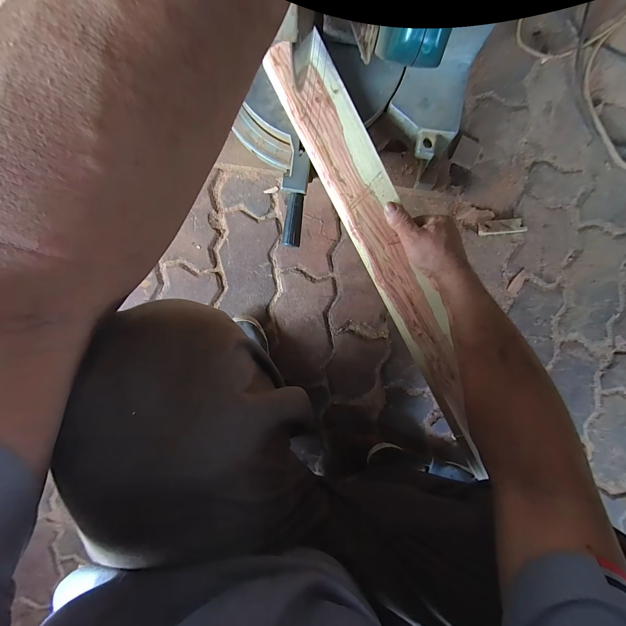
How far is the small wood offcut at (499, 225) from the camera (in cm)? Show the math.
Edges: (477, 231), (526, 227)
True span ~ 9.3 cm
Span in the image = sqrt((526 - 477)**2 + (231 - 227)**2) = 49 px
Focal length ~ 280 px
Depth = focal length * true span / span in the image = 280 * 9.3 / 49 = 53.1 cm
